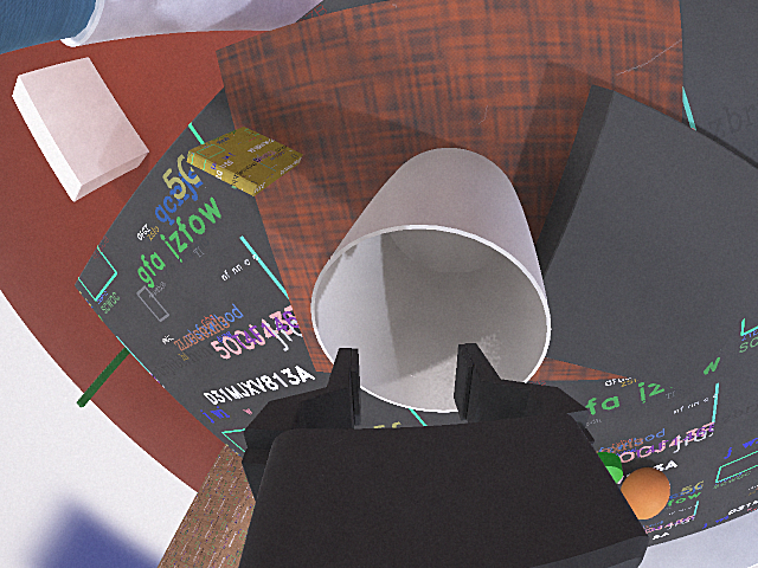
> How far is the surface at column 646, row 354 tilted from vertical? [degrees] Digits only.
90
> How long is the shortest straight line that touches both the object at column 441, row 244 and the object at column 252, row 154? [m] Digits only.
0.059
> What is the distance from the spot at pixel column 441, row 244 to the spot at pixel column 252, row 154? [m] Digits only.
0.136
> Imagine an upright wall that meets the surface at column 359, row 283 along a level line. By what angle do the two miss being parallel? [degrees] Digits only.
1
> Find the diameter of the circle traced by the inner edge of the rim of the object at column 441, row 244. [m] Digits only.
0.093
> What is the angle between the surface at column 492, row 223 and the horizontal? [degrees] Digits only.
90
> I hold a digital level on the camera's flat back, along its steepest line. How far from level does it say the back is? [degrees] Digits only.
37
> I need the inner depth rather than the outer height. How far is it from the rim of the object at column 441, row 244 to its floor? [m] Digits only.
0.117
